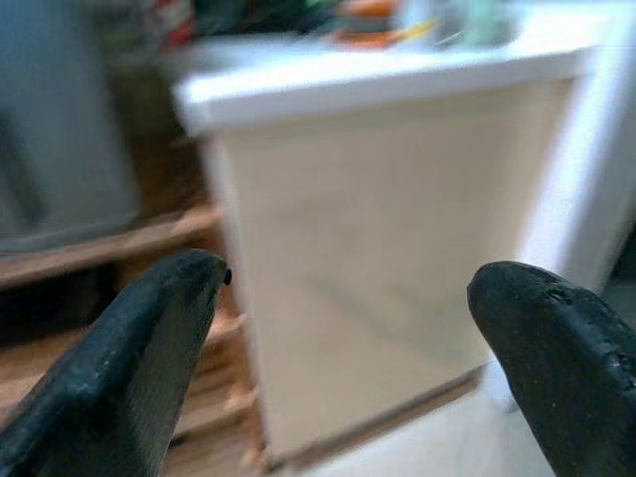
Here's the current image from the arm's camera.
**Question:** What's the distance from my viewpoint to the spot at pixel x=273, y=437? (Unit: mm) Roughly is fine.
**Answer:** 761

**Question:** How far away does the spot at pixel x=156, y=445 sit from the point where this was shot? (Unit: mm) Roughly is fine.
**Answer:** 71

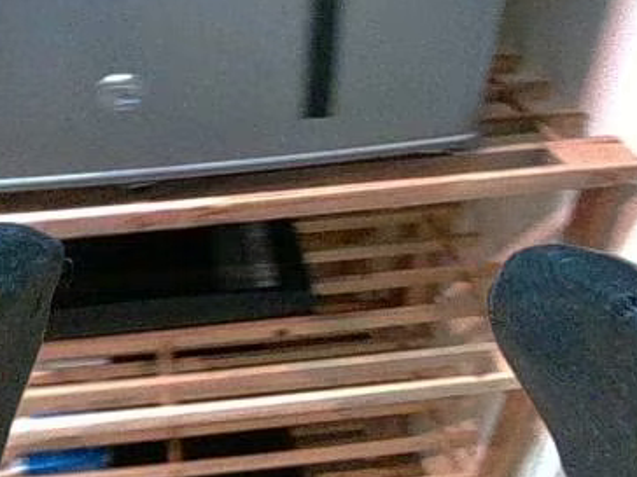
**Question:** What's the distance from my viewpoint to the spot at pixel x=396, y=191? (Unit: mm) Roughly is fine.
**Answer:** 400

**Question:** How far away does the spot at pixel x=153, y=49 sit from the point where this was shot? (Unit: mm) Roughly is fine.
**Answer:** 333

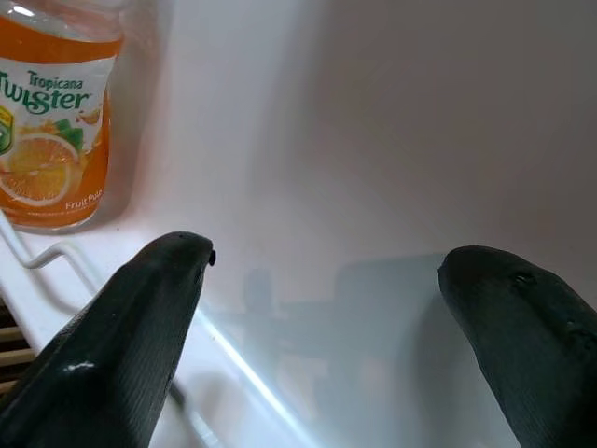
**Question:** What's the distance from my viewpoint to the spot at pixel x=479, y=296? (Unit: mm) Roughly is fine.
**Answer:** 82

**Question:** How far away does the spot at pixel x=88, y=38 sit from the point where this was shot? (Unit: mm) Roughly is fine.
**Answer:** 147

